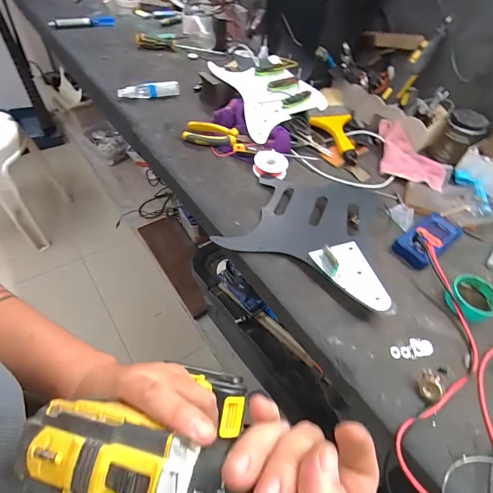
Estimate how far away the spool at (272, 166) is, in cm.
57.1
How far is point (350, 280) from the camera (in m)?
0.420
